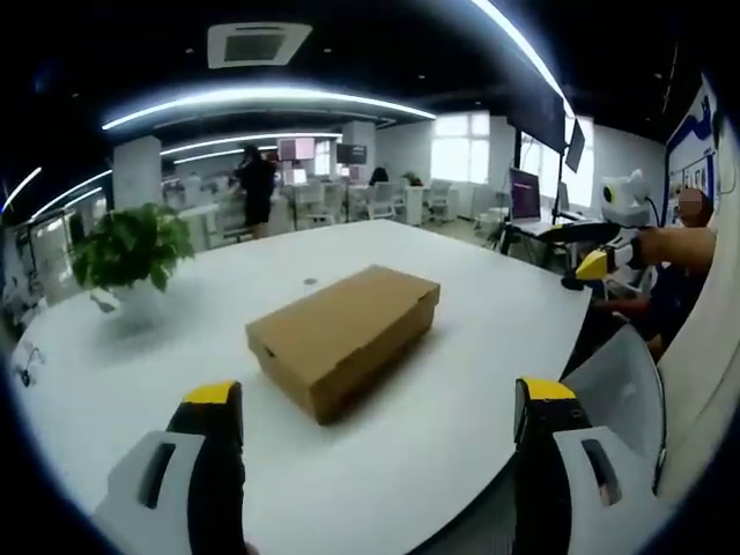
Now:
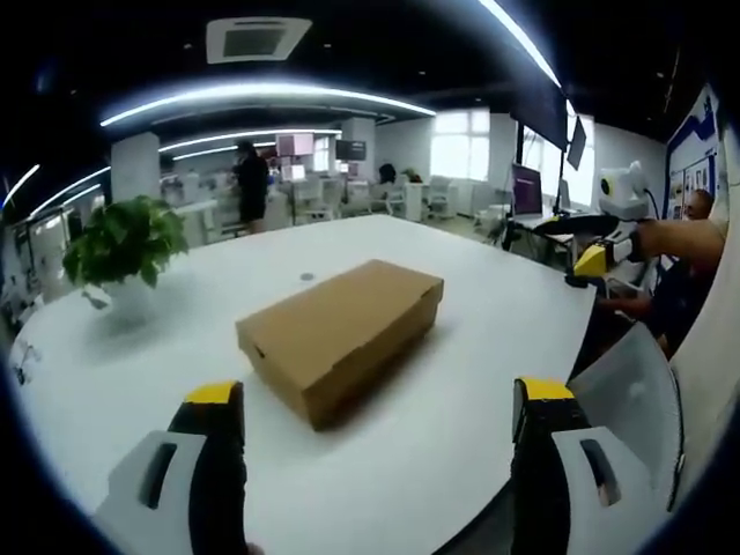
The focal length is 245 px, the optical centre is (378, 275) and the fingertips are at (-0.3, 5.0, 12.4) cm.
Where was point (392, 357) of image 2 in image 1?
[391, 358]
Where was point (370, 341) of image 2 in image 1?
[370, 342]
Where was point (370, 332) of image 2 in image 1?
[370, 334]
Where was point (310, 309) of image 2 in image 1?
[314, 312]
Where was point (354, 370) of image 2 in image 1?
[354, 373]
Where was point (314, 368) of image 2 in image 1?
[319, 366]
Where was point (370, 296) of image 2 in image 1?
[371, 300]
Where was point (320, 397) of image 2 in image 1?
[325, 394]
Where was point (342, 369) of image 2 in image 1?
[344, 368]
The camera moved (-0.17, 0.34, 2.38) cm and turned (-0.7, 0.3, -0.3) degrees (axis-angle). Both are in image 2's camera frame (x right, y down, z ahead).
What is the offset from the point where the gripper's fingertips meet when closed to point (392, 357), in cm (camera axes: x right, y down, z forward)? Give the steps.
In image 1: (391, 358)
Lens distortion: small
With the camera's turn undone = (391, 358) rotated by (0.7, -0.3, 0.3) degrees = (389, 355)
Parallax in x = 389 - 392 = -3 px, too small to triangulate
Depth by eye ≈ 34.1 cm
Right of the camera ≈ 2.0 cm
Down from the camera ≈ 12.0 cm
Offset = (right, down, depth) - fingertips = (2.0, 12.0, 34.1) - (-0.3, 5.0, 12.4) = (2.3, 7.0, 21.7) cm
Between the fingers? no
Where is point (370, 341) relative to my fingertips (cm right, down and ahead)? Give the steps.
In image 1: (370, 342)
Lens distortion: small
With the camera's turn undone = (370, 342) rotated by (0.7, -0.3, 0.3) degrees = (368, 339)
Parallax in x = 368 - 370 = -2 px, too small to triangulate
Depth by eye ≈ 27.2 cm
Right of the camera ≈ -0.9 cm
Down from the camera ≈ 7.5 cm
Offset = (right, down, depth) - fingertips = (-0.9, 7.5, 27.2) - (-0.3, 5.0, 12.4) = (-0.6, 2.5, 14.8) cm
Between the fingers? no
